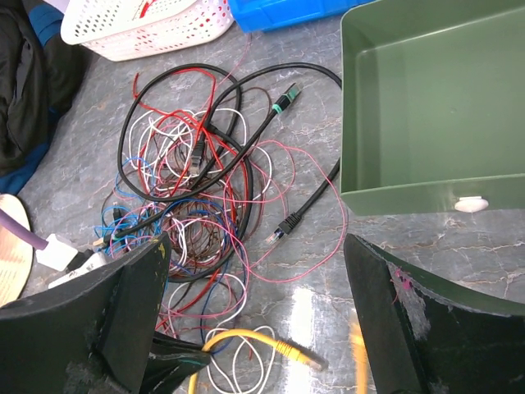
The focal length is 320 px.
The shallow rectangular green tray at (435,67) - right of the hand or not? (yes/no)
yes
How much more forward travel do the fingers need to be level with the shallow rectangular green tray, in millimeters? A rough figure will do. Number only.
222
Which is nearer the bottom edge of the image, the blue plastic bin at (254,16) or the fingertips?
the fingertips
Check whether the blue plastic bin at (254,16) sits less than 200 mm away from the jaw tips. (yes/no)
no
